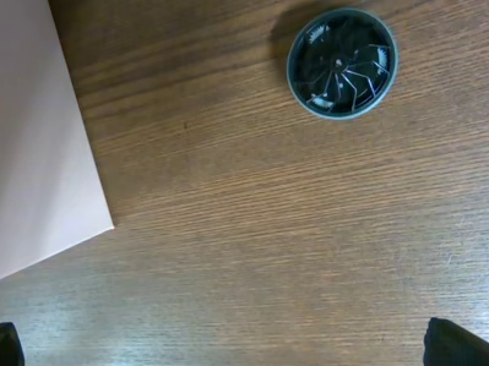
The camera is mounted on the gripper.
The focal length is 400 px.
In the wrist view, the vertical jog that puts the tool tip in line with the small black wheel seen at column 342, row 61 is 2 in up.
